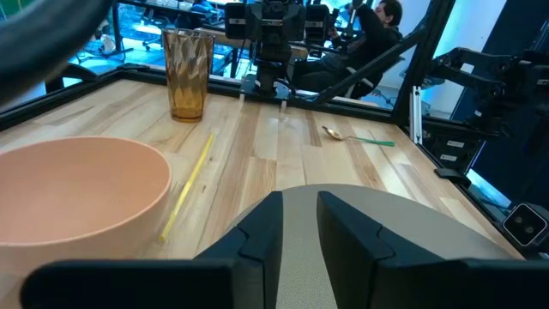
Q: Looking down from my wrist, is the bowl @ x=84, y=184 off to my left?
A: Yes
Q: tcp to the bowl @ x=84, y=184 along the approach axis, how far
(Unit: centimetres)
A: 16.4 centimetres
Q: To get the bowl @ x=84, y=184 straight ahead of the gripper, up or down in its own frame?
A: Down
